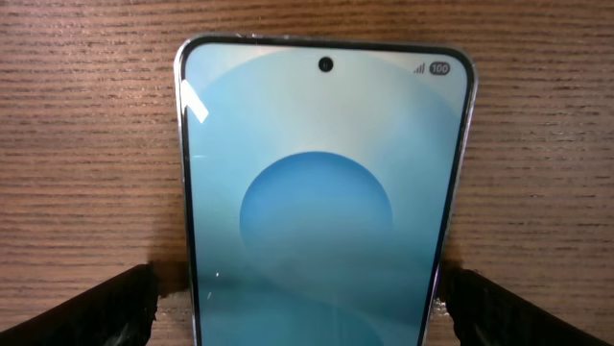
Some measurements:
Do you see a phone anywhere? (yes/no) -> Yes.
